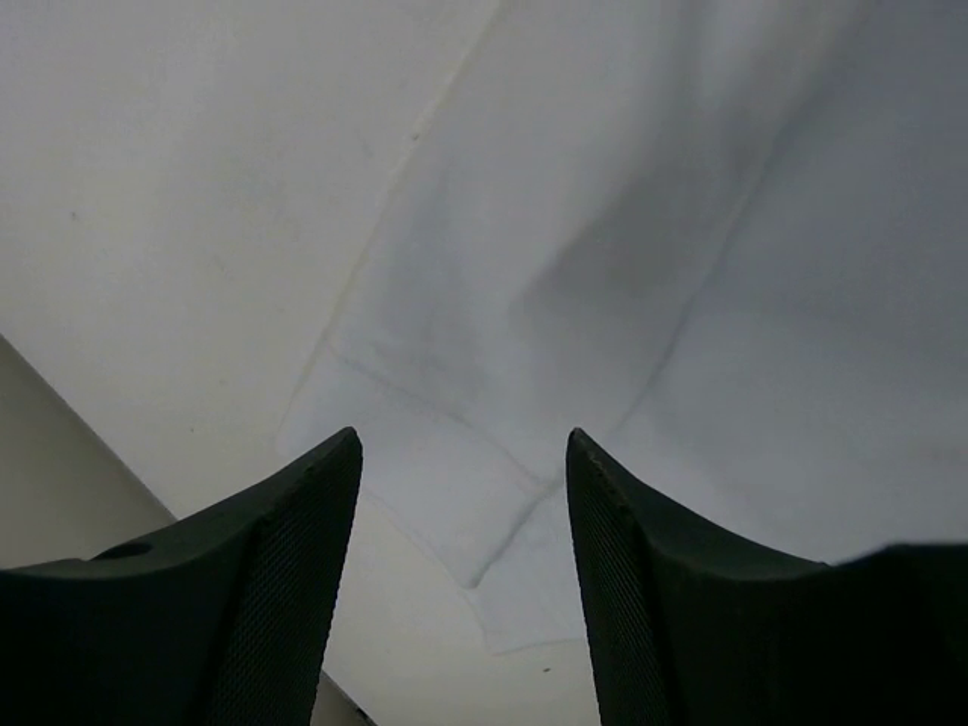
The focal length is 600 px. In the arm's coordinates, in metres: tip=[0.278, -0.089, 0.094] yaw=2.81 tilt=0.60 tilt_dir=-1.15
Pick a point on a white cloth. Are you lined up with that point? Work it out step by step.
White cloth: at (590, 260)
Where the gripper would land if lowered vertically: (565, 324)
Gap right in the picture: about 0.008 m
Gap up in the picture: about 0.025 m
Picture right, in the arm's axes = (cos(yaw), sin(yaw)) = (cos(2.81), sin(2.81)) = (-0.946, 0.326)
Picture up, in the arm's axes = (-sin(yaw), cos(yaw)) = (-0.326, -0.946)
Move = gap right * picture right + gap up * picture up = 0.008 * (-0.946, 0.326) + 0.025 * (-0.326, -0.946) = (-0.016, -0.021) m
Target = tip + move = (0.278, -0.089) + (-0.016, -0.021) = (0.262, -0.110) m
Distance to move = sqrt((-0.016)^2 + (-0.021)^2) = 0.026 m
Lined up (within 0.02 m)? 0.026 >= 0.02, so no
